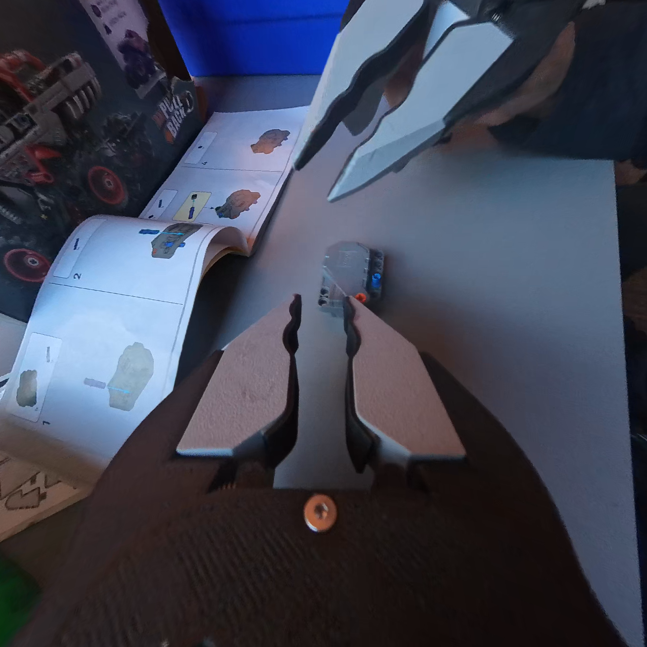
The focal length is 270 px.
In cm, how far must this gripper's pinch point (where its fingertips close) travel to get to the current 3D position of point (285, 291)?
5.6

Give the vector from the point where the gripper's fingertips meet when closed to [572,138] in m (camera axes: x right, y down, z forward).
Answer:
(0.185, -0.122, 0.049)

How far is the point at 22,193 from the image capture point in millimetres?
175

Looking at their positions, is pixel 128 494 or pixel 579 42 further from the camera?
pixel 579 42

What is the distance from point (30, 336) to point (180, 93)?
251mm

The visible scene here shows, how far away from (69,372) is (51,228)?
0.105m

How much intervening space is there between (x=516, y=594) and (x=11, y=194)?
0.287m

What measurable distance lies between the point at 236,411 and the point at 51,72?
10.43 inches

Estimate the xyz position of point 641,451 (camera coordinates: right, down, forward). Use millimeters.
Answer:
(173, 70, 148)

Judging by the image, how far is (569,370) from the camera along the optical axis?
6.00 inches

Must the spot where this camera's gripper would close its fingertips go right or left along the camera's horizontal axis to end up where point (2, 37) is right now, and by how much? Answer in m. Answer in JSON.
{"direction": "left", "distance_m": 0.184}

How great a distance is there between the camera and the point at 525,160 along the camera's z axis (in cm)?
22.3

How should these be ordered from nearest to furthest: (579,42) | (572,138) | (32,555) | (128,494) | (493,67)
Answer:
(128,494), (493,67), (32,555), (579,42), (572,138)

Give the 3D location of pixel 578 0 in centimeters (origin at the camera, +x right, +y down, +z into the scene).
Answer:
(10.8, -13.6, 11.5)

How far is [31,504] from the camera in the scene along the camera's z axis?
159 mm

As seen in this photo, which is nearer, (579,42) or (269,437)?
(269,437)

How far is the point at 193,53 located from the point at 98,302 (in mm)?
368

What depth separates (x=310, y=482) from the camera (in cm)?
14.6

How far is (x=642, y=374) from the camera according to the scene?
0.188m

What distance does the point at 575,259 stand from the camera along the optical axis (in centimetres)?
18.1

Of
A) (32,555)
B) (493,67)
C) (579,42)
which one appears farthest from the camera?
(579,42)

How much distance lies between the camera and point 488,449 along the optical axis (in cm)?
6.4

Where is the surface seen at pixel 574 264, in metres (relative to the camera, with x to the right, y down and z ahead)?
(0.166, -0.039, 0.179)

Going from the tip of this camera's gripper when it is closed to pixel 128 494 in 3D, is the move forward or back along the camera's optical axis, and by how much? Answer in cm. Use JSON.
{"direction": "back", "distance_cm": 9.6}

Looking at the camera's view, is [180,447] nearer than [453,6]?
Yes

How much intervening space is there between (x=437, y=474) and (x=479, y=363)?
12.2 centimetres

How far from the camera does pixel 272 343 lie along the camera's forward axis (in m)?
0.097
